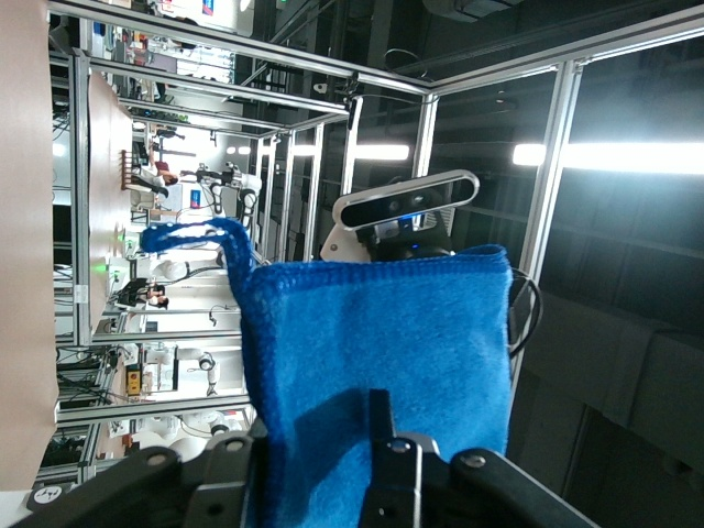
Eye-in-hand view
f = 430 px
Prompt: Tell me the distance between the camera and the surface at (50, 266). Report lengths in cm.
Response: 117.5

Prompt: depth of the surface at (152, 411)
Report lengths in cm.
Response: 156.3

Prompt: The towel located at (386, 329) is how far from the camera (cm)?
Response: 14.5

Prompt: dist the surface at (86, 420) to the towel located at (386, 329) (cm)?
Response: 159.1

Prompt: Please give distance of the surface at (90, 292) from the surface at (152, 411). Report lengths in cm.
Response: 70.4

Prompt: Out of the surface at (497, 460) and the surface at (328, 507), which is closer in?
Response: surface at (497, 460)

